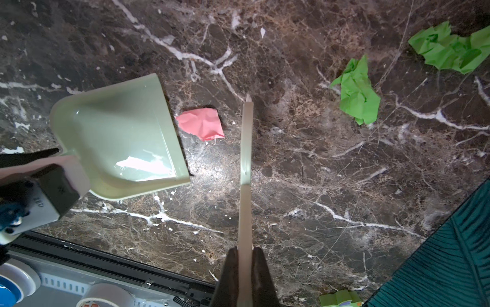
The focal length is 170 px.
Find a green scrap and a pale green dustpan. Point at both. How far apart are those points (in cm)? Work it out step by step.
Green scrap: pixel (359, 99), depth ≈ 18.8 cm
Pale green dustpan: pixel (111, 124), depth ≈ 21.7 cm
Offset in the image plane ≈ 29.4 cm
Depth offset = 21.7 − 18.8 = 2.9 cm
Distance = √(offset in the image plane² + depth offset²) = √(29.4² + 2.9²) = 29.5 cm
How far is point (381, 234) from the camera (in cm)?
27.8
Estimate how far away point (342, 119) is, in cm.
21.6
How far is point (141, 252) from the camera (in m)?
0.303
